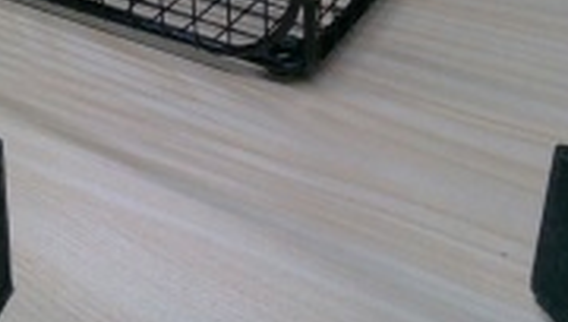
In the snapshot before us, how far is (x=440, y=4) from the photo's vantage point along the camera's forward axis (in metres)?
0.264

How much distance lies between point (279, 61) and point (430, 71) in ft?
0.169

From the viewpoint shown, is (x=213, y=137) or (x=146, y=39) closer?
(x=213, y=137)

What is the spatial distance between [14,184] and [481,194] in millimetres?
132

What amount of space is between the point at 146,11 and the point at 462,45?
0.116 meters

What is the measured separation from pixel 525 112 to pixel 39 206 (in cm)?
14.9

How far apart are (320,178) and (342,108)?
3.1 centimetres

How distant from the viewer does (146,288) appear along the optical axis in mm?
170

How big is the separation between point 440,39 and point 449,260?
9.7cm

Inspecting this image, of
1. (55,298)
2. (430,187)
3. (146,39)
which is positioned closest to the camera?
(55,298)

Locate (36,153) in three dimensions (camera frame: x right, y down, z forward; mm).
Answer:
(-75, -2, 202)

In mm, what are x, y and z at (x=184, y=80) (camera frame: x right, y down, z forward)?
(-34, -27, 228)

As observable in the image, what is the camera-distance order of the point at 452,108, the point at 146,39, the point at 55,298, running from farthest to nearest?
the point at 146,39 > the point at 452,108 > the point at 55,298

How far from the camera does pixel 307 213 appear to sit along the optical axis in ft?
0.620

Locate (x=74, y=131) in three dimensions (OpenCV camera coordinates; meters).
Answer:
(-0.066, -0.009, 0.209)

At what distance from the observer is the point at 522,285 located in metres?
0.175

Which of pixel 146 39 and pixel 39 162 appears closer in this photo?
pixel 39 162

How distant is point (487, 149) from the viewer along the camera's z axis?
0.208 meters

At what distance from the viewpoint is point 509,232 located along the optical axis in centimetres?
18.7

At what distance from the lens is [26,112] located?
0.705 ft

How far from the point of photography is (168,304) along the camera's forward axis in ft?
0.547

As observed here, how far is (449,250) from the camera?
0.596ft

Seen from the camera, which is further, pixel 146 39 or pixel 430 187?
pixel 146 39
